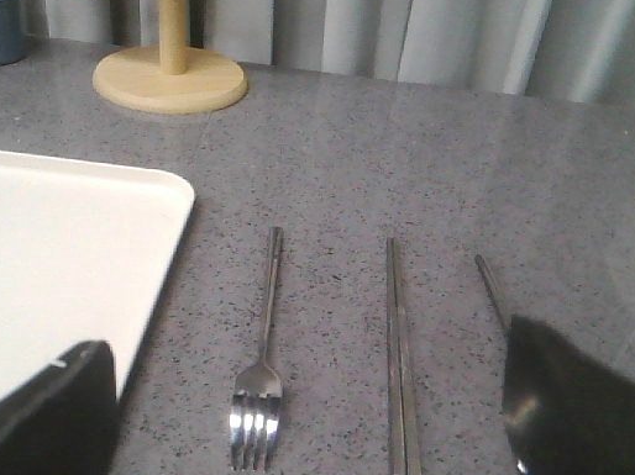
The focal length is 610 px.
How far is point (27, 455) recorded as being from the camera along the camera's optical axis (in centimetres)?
8.4

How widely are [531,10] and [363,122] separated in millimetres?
223

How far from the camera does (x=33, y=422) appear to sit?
0.086 m

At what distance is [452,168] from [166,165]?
244mm

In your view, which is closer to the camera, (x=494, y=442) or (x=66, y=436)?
(x=66, y=436)

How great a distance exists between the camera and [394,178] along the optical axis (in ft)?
1.665

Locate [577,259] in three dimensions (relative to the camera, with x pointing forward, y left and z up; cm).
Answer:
(44.3, -18.6, -1.6)

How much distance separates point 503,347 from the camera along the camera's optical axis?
1.189ft

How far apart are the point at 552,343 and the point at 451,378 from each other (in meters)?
0.243

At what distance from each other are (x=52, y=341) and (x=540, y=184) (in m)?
0.401

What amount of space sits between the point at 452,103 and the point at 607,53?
17.8cm

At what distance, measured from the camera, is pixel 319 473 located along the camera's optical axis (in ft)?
0.932

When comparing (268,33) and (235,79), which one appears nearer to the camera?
(235,79)

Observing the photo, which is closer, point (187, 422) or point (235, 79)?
point (187, 422)

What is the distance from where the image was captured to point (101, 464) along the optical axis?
0.109m

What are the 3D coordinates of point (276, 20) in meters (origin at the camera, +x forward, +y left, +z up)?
(0.659, 0.045, 0.238)

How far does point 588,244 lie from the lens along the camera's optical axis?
0.461 m

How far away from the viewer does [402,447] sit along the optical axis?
0.295 meters

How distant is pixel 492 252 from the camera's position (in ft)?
1.436

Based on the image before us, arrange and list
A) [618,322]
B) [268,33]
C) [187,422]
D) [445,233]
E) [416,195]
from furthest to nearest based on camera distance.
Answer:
[268,33] > [416,195] > [445,233] > [618,322] > [187,422]

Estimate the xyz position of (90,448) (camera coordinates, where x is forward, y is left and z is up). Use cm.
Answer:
(10.4, 3.8, -3.5)

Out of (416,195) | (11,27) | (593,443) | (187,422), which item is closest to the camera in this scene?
(593,443)

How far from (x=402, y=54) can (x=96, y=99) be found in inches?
12.90
